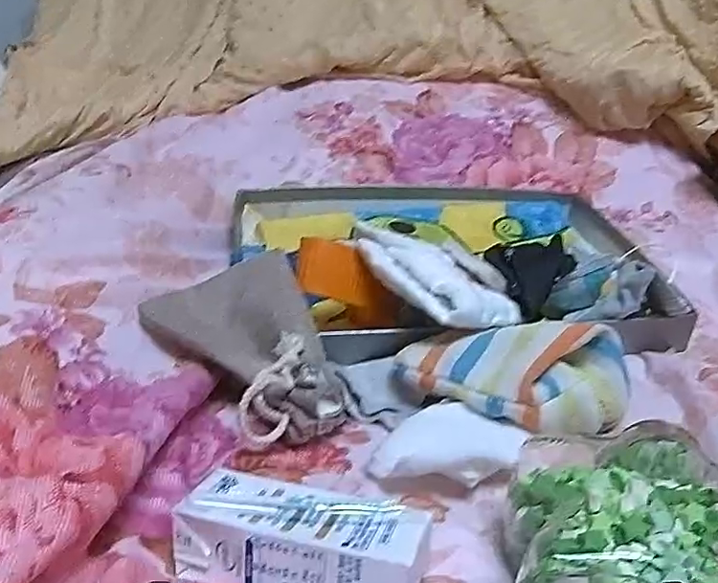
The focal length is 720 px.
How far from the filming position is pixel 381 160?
751 mm

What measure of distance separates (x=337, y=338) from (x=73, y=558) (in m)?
0.239

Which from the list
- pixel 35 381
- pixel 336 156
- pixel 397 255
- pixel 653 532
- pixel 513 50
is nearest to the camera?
pixel 653 532

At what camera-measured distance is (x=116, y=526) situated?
31.8 cm

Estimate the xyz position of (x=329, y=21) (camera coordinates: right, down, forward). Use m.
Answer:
(-0.040, -0.341, 0.857)

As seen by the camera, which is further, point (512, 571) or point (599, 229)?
point (599, 229)

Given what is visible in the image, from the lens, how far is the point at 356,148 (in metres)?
0.758

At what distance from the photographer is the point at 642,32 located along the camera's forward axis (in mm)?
874

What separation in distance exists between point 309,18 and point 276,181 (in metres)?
0.276

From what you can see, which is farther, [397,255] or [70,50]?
[70,50]

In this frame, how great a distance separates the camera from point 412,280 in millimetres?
462

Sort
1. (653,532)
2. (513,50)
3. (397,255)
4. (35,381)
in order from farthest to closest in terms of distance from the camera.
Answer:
(513,50) → (397,255) → (35,381) → (653,532)

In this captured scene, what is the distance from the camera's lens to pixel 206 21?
899mm

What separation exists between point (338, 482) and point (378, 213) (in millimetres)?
372

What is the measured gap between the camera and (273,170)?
0.730m

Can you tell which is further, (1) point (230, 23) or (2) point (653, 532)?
(1) point (230, 23)

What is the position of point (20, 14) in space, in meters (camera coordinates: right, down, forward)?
(-0.662, -0.566, 1.227)

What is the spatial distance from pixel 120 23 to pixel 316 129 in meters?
0.420

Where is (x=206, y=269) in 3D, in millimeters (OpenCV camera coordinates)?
(-119, -19, 556)

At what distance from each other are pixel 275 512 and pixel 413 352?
0.545 feet

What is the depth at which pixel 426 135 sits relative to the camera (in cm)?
77.9

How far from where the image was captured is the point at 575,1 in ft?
2.930

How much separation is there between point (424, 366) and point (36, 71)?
0.665 m
